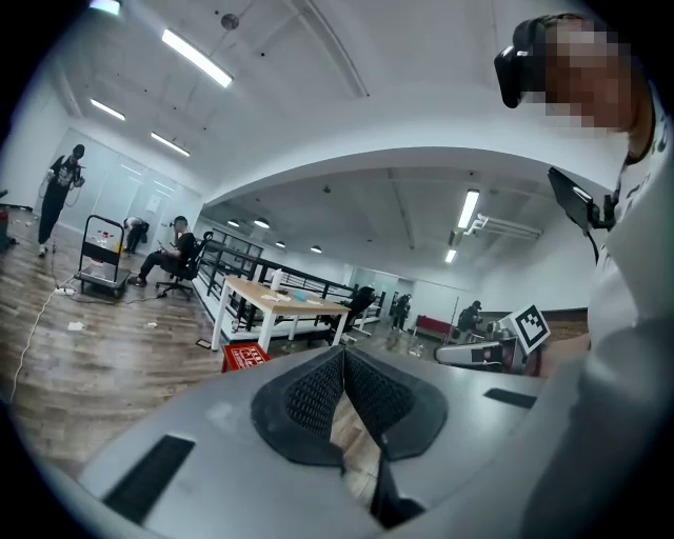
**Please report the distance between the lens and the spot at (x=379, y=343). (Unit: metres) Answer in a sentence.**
The camera is separated from the spot at (x=379, y=343) by 3.360 metres.

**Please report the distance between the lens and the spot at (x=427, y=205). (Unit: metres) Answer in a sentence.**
The camera is separated from the spot at (x=427, y=205) by 3.348 metres.

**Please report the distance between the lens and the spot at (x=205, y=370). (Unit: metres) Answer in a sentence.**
The camera is separated from the spot at (x=205, y=370) by 0.935 metres.

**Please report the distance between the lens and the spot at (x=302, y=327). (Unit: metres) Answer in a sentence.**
The camera is separated from the spot at (x=302, y=327) by 2.608 metres.

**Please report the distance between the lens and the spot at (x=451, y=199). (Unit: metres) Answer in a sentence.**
The camera is separated from the spot at (x=451, y=199) by 2.823 metres.

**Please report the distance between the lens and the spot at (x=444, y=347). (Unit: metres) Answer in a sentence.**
The camera is separated from the spot at (x=444, y=347) by 0.207 metres.

